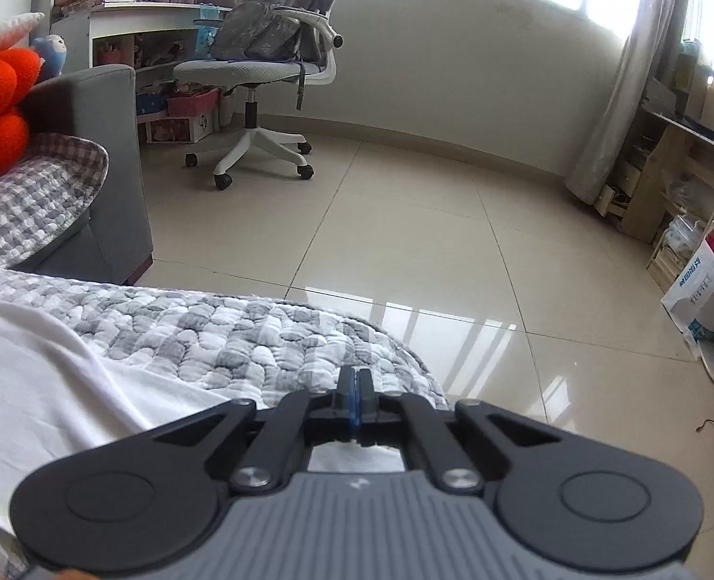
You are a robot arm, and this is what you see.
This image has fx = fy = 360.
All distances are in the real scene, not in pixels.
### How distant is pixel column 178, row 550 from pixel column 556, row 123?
The real-world distance between pixel column 556, row 123 and pixel column 178, row 550 is approximately 84.7 in.

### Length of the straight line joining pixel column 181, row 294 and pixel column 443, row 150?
The actual distance between pixel column 181, row 294 and pixel column 443, row 150 is close to 72.9 in.

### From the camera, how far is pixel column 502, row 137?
The depth of pixel column 502, row 137 is 67.4 in.

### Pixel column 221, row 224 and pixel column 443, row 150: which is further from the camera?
As for pixel column 221, row 224 and pixel column 443, row 150, the farther away is pixel column 443, row 150.

